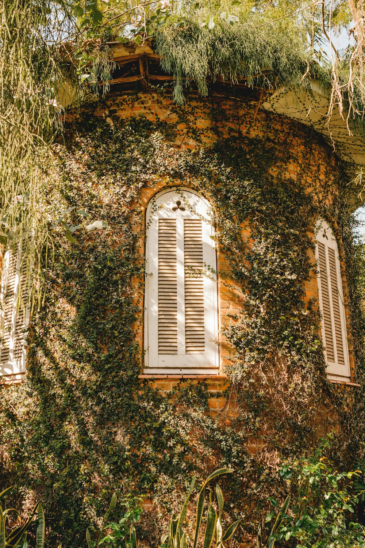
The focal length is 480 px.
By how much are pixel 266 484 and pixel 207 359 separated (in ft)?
4.82

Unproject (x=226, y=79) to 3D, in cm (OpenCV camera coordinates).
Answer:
(54, -241, 592)

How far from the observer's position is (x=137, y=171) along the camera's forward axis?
19.3 ft

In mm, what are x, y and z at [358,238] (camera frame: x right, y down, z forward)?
(2914, -594, 7898)

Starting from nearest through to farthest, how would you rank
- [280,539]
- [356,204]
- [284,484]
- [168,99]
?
[280,539], [284,484], [168,99], [356,204]

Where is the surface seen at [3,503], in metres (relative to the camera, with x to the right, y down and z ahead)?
(-2.03, 2.59, 5.41)

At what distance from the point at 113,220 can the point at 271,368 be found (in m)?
2.55

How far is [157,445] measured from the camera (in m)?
5.09

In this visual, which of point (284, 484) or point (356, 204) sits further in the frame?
point (356, 204)

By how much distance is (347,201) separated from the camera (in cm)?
788

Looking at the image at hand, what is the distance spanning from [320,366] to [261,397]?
3.27 ft

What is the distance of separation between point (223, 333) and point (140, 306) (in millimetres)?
1013

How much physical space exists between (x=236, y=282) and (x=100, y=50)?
3.10 m

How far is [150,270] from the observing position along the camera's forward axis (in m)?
5.75

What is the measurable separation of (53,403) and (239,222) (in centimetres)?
304

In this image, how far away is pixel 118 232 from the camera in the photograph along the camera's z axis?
18.8ft

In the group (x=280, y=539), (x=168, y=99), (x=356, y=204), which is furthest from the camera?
(x=356, y=204)

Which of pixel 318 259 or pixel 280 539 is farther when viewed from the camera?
pixel 318 259

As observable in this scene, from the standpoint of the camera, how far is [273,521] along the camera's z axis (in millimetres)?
5098

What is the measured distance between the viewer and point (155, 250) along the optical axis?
5.84 metres

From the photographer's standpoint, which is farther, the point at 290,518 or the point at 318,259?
the point at 318,259

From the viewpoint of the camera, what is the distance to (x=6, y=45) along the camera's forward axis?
3.45m

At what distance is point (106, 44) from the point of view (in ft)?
17.8
